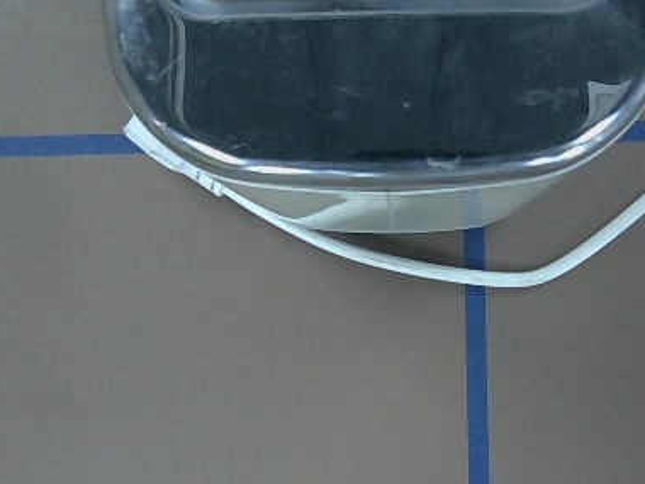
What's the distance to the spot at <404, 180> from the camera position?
8.2 in
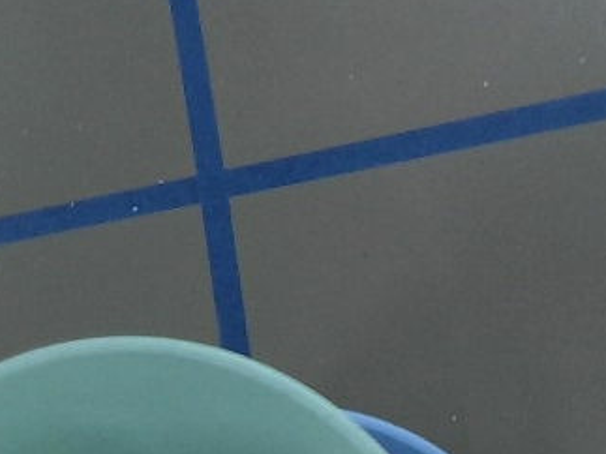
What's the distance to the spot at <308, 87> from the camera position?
11.8 in
